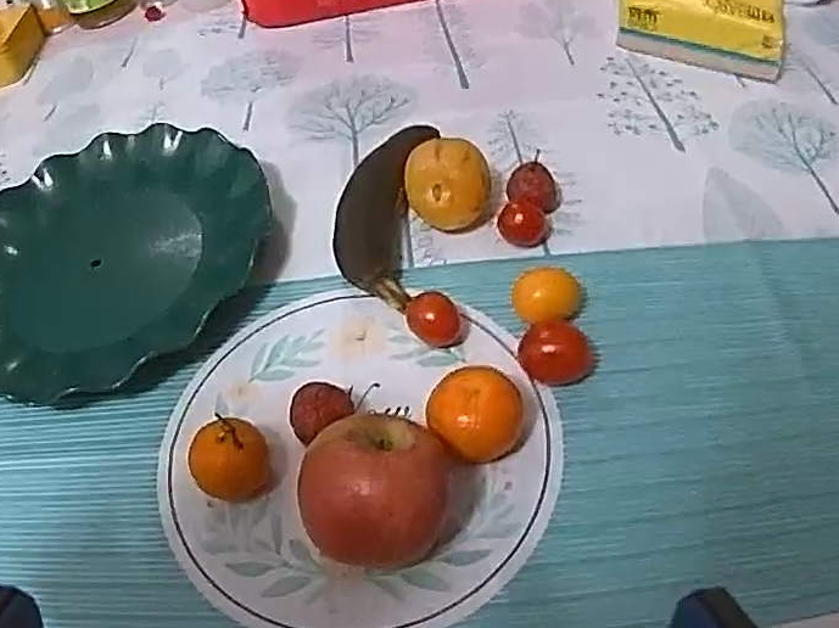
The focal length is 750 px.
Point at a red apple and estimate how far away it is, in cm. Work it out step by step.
Location: (369, 474)
Edge pixels: (360, 565), (385, 414)
Apparent span = √((385 - 360)² + (565 - 414)²) = 153 px
True span ≈ 6.5 cm
Depth = focal length · true span / apparent span = 750 · 6.5 / 153 = 31.9 cm
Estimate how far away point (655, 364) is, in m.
0.369
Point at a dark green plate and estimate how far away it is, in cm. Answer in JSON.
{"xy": [99, 265], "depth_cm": 47.0}
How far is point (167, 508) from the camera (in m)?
0.366
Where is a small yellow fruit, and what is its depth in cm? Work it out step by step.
Location: (451, 183)
Edge pixels: (448, 138), (448, 230)
Apparent span = 230 - 138 = 92 px
True span ≈ 5.4 cm
Depth = focal length · true span / apparent span = 750 · 5.4 / 92 = 44.0 cm
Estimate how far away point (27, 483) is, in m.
0.388
